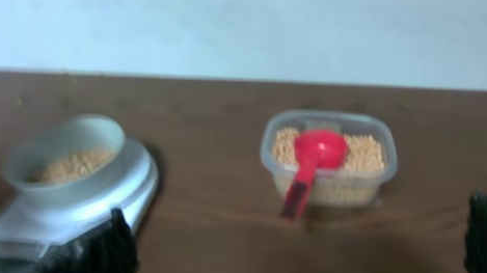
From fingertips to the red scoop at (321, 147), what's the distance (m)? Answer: 0.31 m
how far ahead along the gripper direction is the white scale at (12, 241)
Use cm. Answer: 19 cm
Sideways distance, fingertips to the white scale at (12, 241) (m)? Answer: left by 0.29 m
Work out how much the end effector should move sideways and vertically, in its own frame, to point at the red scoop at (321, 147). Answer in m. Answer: right by 0.04 m, down by 0.13 m
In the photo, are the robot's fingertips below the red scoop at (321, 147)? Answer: yes
